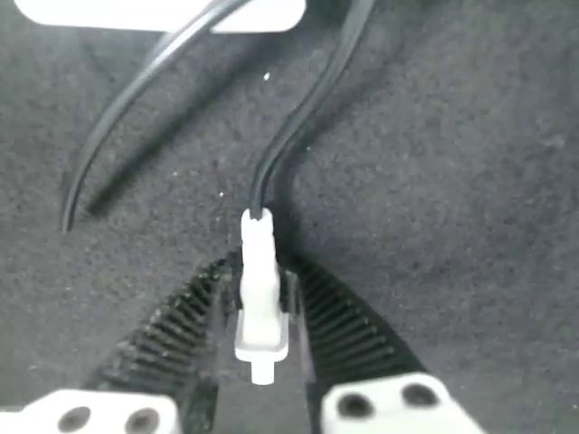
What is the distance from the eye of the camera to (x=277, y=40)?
0.293 ft

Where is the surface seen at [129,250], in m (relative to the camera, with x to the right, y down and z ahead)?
(-0.046, 0.012, 0.122)

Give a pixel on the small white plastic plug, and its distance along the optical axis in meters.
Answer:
(258, 312), 0.117 meters

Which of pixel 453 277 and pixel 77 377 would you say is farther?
pixel 77 377

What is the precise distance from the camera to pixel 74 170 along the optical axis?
10.4 cm

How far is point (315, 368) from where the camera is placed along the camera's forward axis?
86 millimetres

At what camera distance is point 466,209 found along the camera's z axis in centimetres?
10.7

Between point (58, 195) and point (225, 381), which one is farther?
point (225, 381)

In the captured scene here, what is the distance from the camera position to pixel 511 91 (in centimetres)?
9.1

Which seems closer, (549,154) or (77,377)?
(549,154)

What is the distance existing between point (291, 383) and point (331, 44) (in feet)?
0.376

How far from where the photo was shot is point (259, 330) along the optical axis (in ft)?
0.387

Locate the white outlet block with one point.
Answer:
(163, 11)

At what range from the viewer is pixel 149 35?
0.091 m

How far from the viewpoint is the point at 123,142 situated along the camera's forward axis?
0.104 metres

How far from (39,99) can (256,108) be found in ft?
0.174

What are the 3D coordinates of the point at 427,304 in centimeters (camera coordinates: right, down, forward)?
(4.3, 2.8, 12.4)

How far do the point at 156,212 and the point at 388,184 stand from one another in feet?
0.208

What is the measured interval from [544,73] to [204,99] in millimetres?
75
